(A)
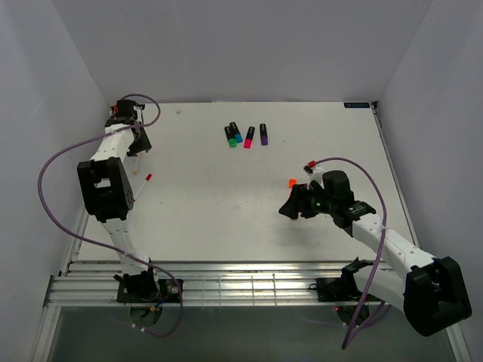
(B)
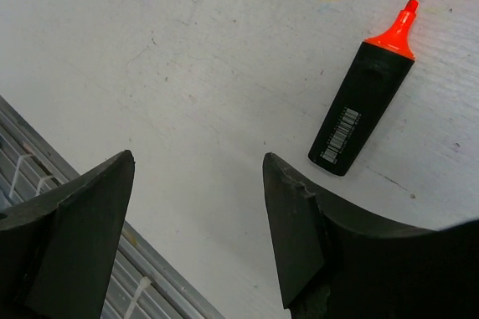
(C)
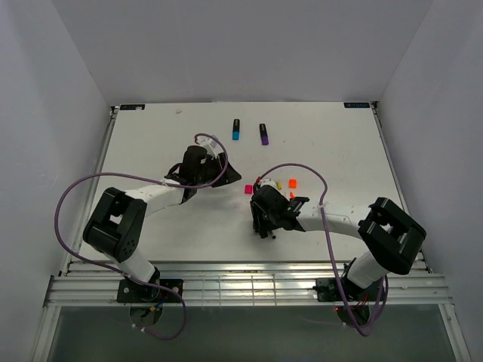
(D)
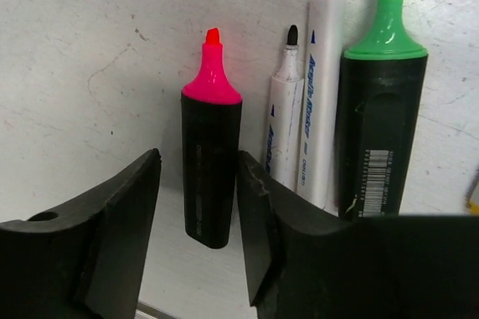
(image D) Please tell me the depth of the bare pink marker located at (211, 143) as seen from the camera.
5.3 inches.
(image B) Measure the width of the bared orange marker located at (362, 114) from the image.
1.0 inches.
